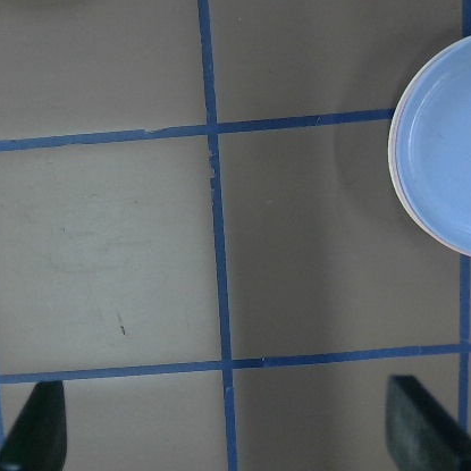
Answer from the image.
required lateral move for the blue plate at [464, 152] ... right
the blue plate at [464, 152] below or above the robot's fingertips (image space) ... above
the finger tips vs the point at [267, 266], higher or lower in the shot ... lower
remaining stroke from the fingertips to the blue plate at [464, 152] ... 34.9 cm
